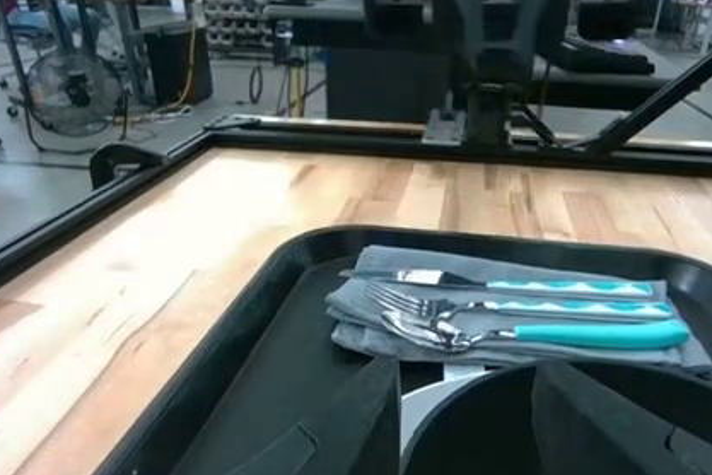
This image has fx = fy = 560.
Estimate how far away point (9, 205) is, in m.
2.475
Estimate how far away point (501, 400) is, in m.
0.281
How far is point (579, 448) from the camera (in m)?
0.081
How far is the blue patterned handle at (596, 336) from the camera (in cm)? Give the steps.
Real size ≈ 11.0 cm
Endpoints: (518, 339), (689, 334)
Size in the image = √((689 − 518)² + (339 − 334)²) = 171 px
Depth = focal length × real size ÷ size in the image = 560 × 11.0 ÷ 171 = 36.0 cm
